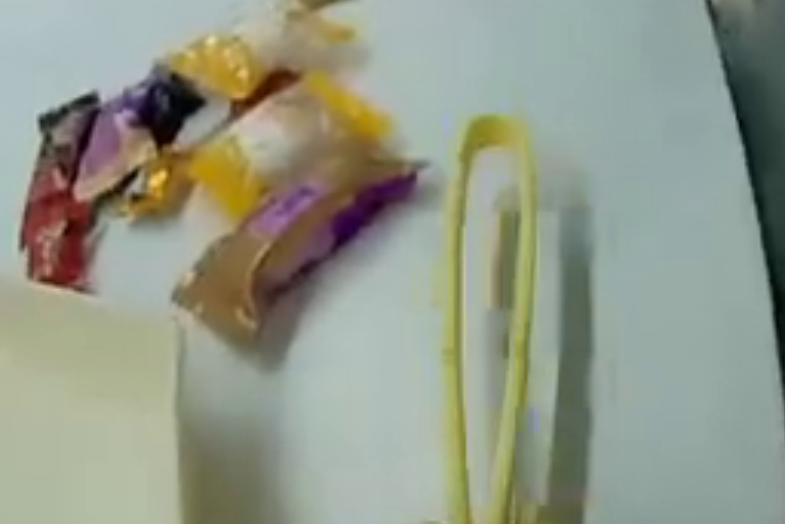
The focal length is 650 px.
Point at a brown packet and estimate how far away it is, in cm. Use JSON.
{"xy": [332, 200], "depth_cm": 20.0}
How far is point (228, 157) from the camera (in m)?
0.220
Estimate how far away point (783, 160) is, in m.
0.213
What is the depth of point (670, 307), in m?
0.176
